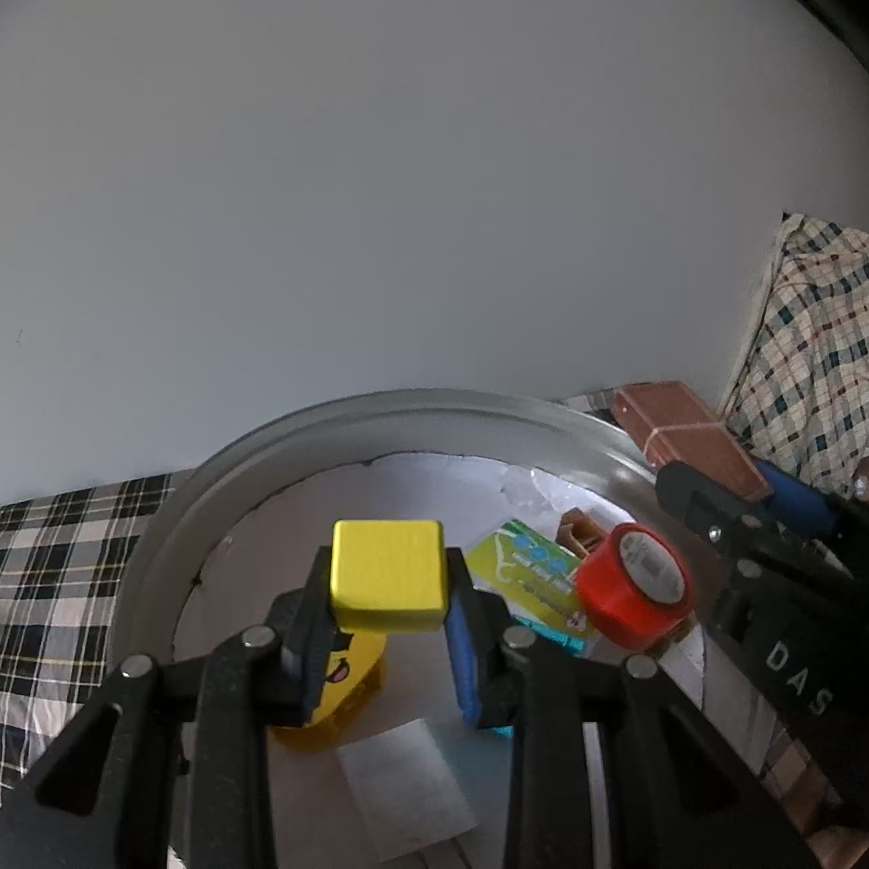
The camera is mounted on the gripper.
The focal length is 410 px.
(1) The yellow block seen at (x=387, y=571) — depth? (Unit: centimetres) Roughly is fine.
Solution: about 10 centimetres
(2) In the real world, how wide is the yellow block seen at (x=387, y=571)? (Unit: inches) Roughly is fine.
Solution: about 1 inch
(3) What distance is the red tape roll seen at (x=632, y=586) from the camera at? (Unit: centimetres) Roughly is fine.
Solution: about 13 centimetres
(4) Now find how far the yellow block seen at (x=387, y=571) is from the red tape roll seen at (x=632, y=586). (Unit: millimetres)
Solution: about 103 millimetres
